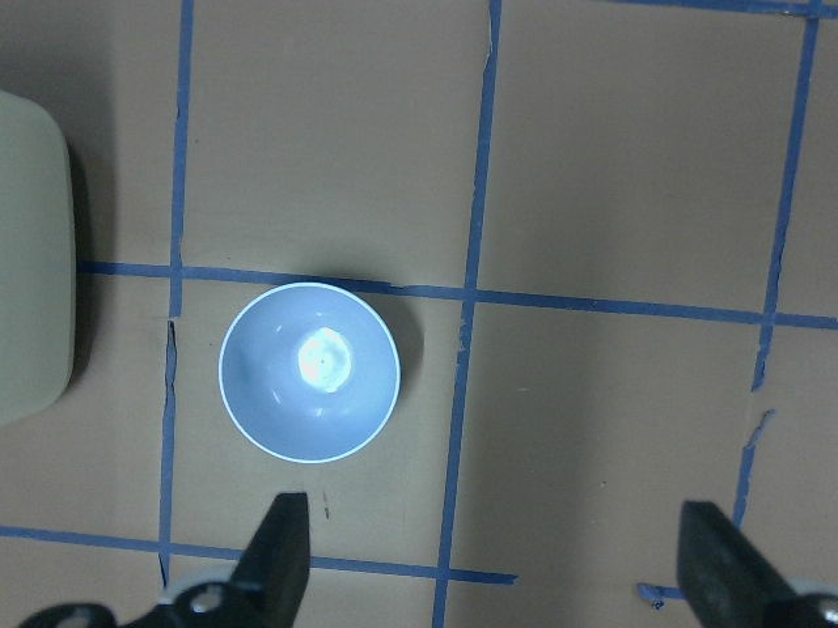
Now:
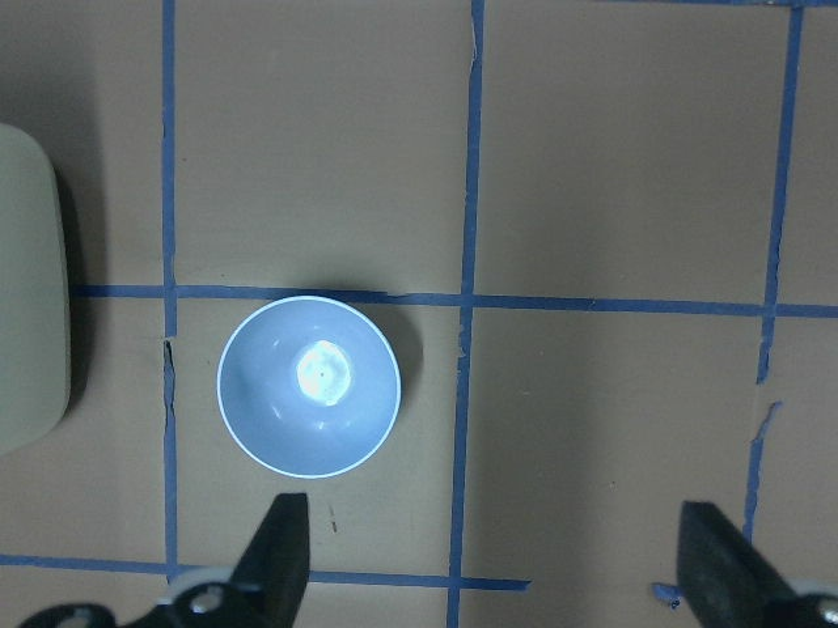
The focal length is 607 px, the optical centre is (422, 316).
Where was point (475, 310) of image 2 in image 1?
[477, 305]
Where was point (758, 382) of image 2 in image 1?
[753, 390]
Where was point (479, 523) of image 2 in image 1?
[471, 516]
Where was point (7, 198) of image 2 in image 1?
[20, 171]
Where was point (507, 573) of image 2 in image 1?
[496, 566]
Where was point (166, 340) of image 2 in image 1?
[171, 320]
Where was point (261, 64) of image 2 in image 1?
[277, 51]
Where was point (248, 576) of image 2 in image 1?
on the gripper
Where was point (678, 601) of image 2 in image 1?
[662, 601]
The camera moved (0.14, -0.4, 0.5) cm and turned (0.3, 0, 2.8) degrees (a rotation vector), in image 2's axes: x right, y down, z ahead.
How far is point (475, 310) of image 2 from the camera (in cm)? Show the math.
In image 1: (477, 305)
Lens distortion: small
Corrected for the turn = (477, 305) rotated by (-0.3, 0, -2.8) degrees = (476, 306)
Parallax in y = 306 - 310 = -4 px, too small to triangulate
Estimated depth ~ 49.0 cm
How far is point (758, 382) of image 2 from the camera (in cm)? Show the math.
In image 1: (753, 390)
Lens distortion: small
Corrected for the turn = (753, 390) rotated by (-0.3, 0, -2.8) degrees = (756, 377)
Parallax in y = 377 - 382 = -5 px, too small to triangulate
Estimated depth ~ 48.7 cm
